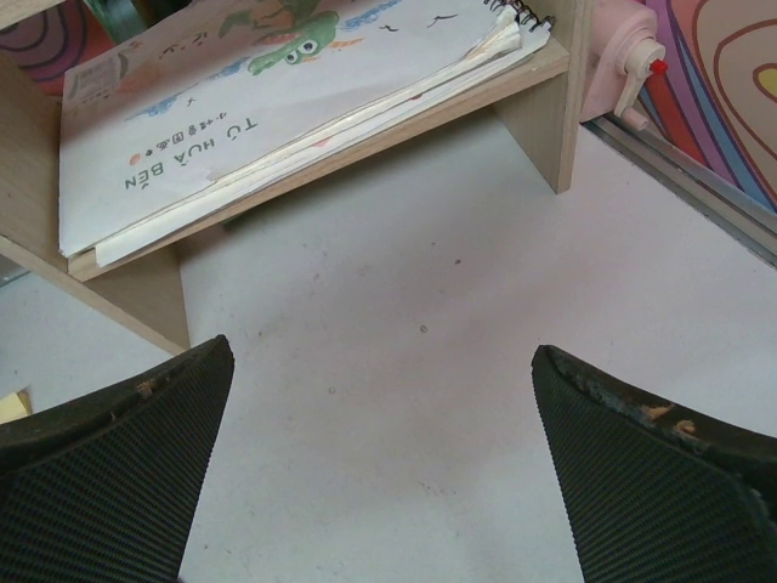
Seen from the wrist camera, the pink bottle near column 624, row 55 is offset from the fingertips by 17.8 centimetres right.
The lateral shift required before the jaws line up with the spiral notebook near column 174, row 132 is 12.8 centimetres left.
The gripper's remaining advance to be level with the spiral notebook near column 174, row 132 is 17.5 centimetres.
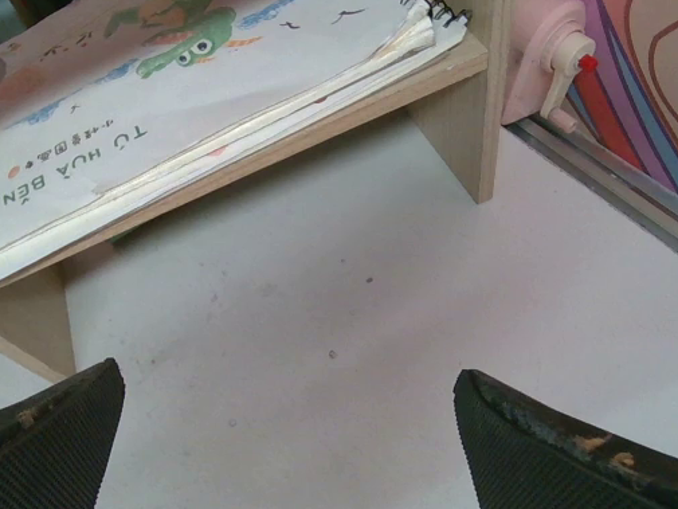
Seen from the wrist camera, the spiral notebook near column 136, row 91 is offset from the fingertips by 8.7 centimetres left.
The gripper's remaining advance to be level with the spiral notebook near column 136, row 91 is 19.9 centimetres.
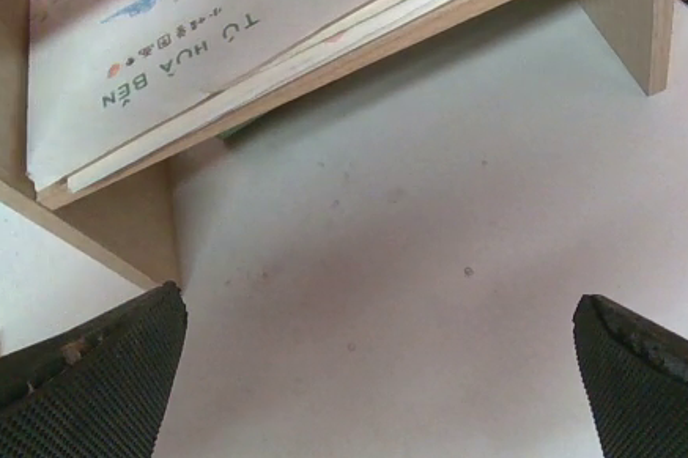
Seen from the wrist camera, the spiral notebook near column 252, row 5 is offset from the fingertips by 6.2 centimetres left.
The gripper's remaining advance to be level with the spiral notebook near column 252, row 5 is 18.2 centimetres.
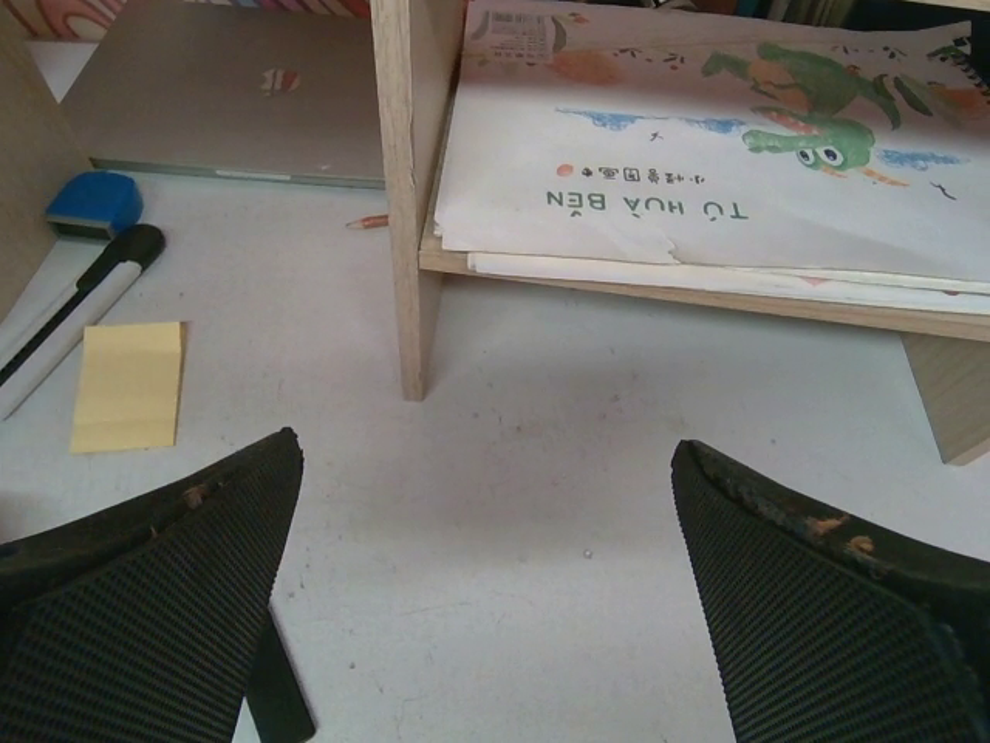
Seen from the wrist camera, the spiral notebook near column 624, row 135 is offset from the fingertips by 5.9 centimetres right.
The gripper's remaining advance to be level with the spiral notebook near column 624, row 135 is 18.0 centimetres.
